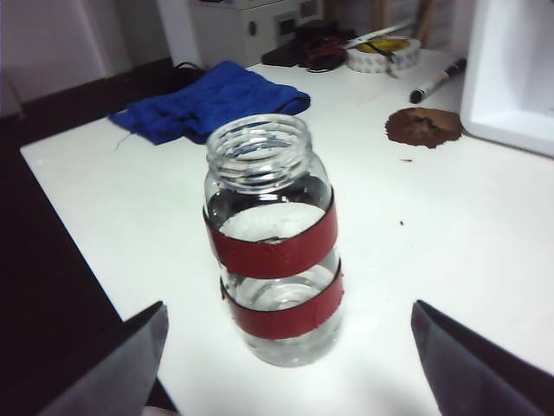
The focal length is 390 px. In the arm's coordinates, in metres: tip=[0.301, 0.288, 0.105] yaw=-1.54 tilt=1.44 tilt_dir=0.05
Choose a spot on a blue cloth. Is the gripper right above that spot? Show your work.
Blue cloth: at (212, 107)
Where the gripper would land: below the image
Offset right in the image: about -0.090 m
Offset up in the image: about 0.375 m
Image right, in the arm's axes = (cos(yaw), sin(yaw)) = (cos(-1.54), sin(-1.54)) = (0.031, -1.000)
Image up, in the arm's axes = (-sin(yaw), cos(yaw)) = (1.000, 0.031)
Move = offset right * image right + offset up * image up = -0.090 * (0.031, -1.000) + 0.375 * (1.000, 0.031) = (0.372, 0.102) m
Goal = tip + move = (0.301, 0.288) + (0.372, 0.102) = (0.673, 0.390) m
Length of the move = sqrt(0.372^2 + 0.102^2) = 0.386 m
Lined up (within 0.02 m)? 0.386 >= 0.02, so no
